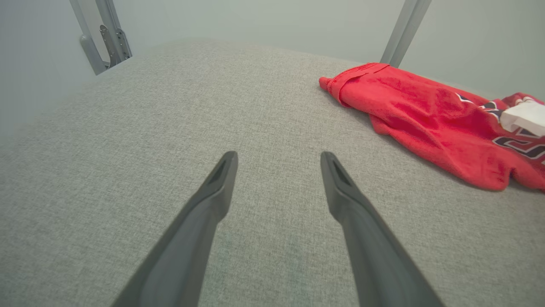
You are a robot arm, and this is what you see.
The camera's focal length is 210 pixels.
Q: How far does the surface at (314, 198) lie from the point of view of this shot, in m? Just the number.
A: 0.163
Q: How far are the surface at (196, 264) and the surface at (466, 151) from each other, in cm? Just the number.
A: 25.1
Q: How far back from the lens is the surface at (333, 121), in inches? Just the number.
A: 9.0
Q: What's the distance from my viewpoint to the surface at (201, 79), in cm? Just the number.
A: 26.7
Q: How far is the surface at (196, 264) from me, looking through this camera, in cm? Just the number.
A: 6.5
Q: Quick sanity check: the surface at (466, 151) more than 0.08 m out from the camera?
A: Yes
